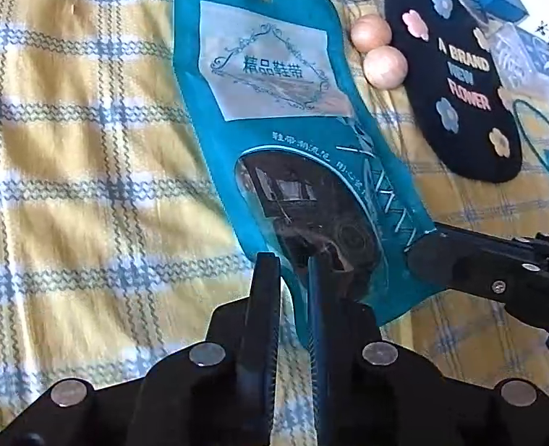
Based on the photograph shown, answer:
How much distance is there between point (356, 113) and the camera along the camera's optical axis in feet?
0.668

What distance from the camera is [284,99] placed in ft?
0.599

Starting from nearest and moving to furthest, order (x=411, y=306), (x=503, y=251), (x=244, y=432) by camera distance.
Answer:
(x=244, y=432) < (x=503, y=251) < (x=411, y=306)

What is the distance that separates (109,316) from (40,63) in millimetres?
90

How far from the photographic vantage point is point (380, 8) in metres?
0.250

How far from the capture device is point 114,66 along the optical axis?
0.500 ft

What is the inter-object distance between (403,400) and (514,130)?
0.878 feet

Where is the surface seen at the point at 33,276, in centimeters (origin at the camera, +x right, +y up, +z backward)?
(-7.1, -1.8, -11.9)

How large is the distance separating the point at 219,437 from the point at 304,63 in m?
0.171

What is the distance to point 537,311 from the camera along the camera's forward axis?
0.424 ft

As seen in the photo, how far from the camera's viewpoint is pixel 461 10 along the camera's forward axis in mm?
278

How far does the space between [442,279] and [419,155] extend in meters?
0.084

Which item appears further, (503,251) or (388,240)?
(388,240)

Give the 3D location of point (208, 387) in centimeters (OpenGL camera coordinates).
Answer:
(-1.2, -3.1, -7.9)

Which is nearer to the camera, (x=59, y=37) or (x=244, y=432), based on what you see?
(x=244, y=432)

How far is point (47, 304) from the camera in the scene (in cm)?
11.9

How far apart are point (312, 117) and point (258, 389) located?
13.2cm

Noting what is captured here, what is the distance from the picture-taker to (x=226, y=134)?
6.46 inches

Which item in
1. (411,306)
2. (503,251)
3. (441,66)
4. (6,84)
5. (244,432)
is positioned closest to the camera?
(244,432)

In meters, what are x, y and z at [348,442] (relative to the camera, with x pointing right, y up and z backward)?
(0.012, -0.039, -0.070)

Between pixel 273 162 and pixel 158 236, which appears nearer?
pixel 158 236

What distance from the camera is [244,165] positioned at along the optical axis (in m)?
0.162

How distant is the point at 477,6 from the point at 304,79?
25.3cm
